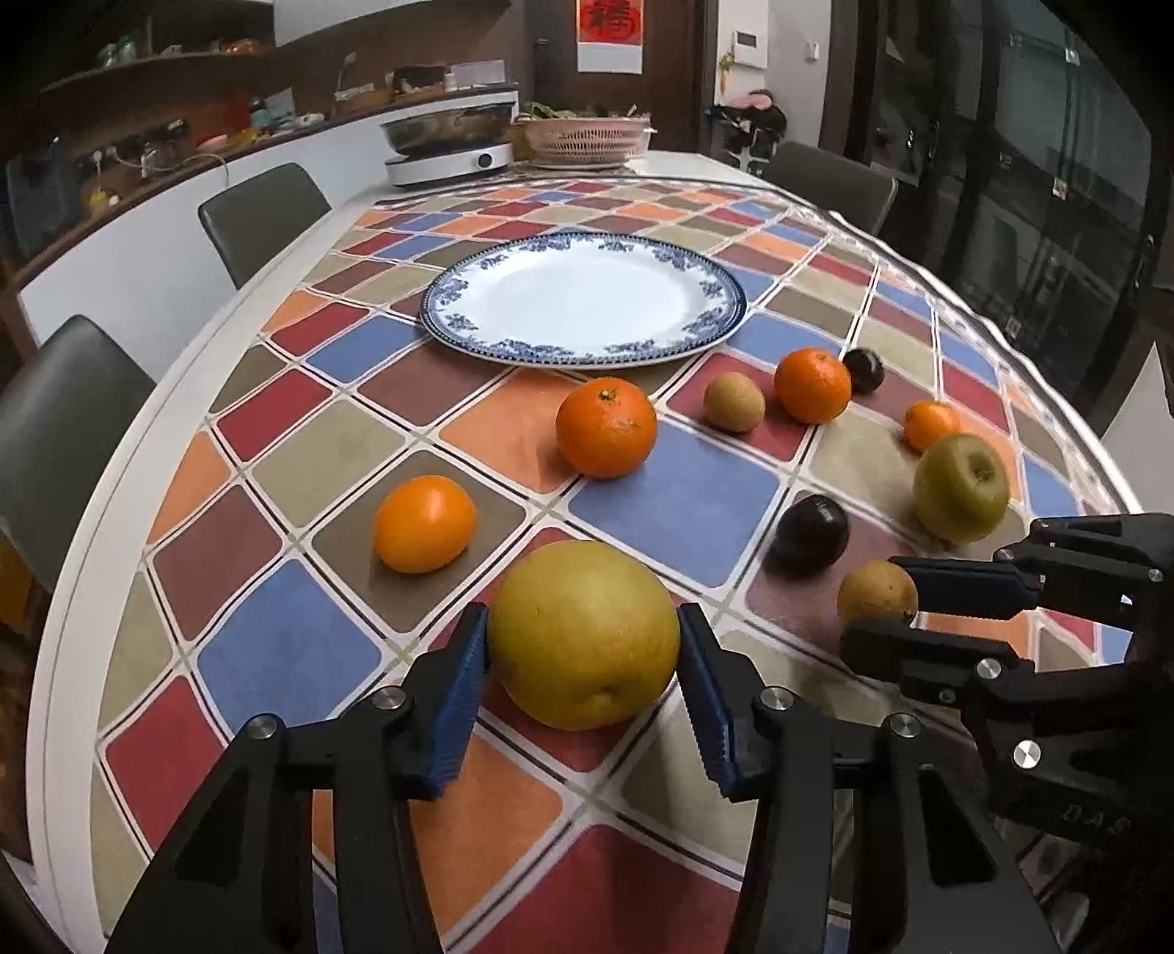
Compute the depth of the big yellow pear at (585, 634) in camera coordinates.
9.3 centimetres

Looking at the picture, what's the actual width of the big yellow pear at (585, 634)?
4.6 centimetres

